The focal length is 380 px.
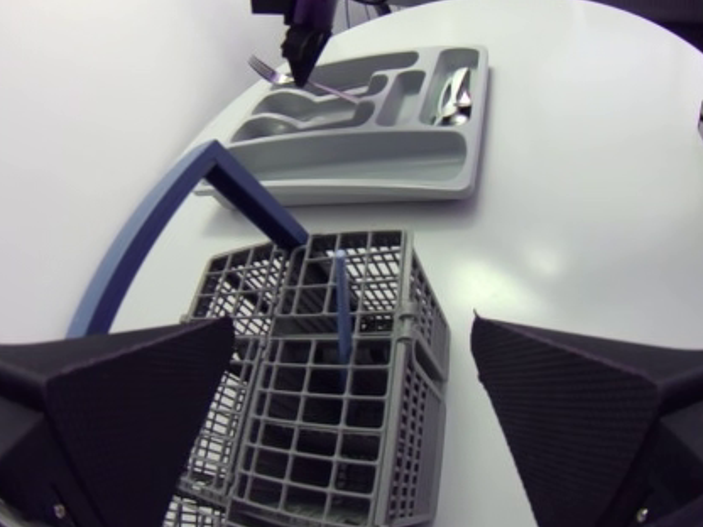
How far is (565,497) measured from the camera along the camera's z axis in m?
0.059

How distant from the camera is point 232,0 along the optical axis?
2.735 ft

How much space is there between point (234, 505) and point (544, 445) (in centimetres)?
14.5

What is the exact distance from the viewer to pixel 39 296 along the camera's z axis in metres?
0.493

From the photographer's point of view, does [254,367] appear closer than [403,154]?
Yes

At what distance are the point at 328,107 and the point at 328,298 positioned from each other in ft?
1.403

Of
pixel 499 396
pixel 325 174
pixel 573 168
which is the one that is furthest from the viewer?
pixel 325 174

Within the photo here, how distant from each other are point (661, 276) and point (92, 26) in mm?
937

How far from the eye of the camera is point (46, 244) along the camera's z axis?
506mm

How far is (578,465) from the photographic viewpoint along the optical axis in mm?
56

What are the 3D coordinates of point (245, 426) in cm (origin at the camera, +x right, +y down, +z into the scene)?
(-5.1, 8.1, 17.1)

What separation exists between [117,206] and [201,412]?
0.705 metres

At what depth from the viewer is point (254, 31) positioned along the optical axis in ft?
3.035

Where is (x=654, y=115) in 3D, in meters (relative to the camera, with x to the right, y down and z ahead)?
(0.337, -0.153, 0.301)

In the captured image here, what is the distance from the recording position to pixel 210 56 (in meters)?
0.802

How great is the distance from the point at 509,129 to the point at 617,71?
192 mm

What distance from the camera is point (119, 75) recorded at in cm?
59.7

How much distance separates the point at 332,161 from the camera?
1.510ft

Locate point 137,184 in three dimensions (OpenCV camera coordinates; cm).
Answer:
(-43.0, -14.9, 67.2)

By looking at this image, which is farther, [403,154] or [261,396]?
[403,154]

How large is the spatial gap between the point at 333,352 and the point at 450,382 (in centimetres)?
12.0

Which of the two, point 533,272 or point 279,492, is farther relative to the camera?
point 533,272

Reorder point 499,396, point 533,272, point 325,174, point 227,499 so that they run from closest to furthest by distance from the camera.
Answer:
point 499,396 < point 227,499 < point 533,272 < point 325,174
